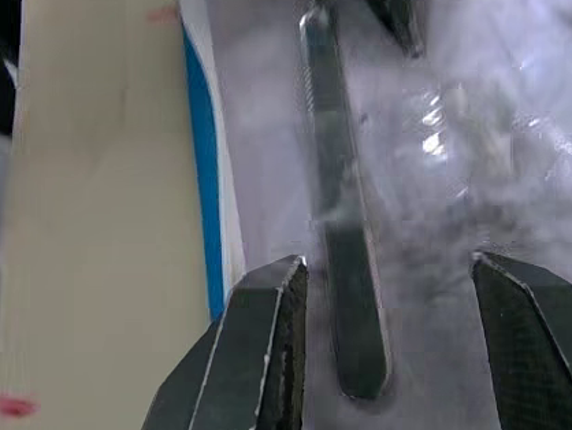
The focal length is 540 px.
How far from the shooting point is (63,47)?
15.6cm

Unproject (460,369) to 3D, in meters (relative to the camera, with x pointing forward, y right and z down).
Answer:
(0.095, 0.032, 0.028)

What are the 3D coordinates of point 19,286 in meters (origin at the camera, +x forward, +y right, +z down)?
(0.121, -0.058, 0.016)

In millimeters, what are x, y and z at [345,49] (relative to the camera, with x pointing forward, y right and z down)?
(135, 15, -41)

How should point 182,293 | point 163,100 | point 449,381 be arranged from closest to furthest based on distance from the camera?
point 449,381
point 182,293
point 163,100

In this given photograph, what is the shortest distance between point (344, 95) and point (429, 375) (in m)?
0.068

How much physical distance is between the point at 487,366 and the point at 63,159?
0.358 feet

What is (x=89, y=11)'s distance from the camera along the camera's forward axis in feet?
0.529

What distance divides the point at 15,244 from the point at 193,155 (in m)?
0.045

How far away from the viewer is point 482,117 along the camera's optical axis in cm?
12.1

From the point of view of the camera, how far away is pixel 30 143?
0.462 feet

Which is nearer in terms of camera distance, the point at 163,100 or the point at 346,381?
the point at 346,381

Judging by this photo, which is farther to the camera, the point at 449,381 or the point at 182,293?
the point at 182,293

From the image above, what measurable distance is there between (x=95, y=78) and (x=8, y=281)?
0.190 ft

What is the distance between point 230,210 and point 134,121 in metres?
0.039

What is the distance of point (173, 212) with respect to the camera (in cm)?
12.5

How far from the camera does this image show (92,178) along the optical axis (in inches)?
5.22

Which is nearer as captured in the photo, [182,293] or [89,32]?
[182,293]

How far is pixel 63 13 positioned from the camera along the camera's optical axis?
0.163 metres

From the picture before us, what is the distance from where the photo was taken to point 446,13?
13.9 centimetres

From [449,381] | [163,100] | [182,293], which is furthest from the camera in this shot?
[163,100]

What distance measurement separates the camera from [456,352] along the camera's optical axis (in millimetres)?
96

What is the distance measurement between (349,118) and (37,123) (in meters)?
0.081
